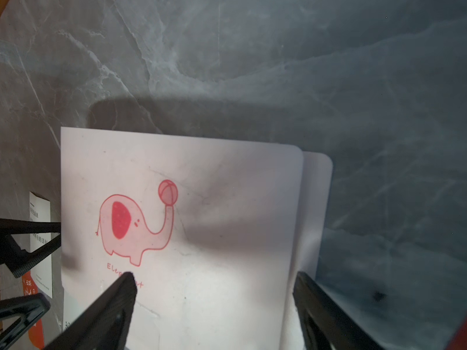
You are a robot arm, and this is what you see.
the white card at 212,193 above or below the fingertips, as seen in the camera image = above
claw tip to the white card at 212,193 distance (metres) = 0.04
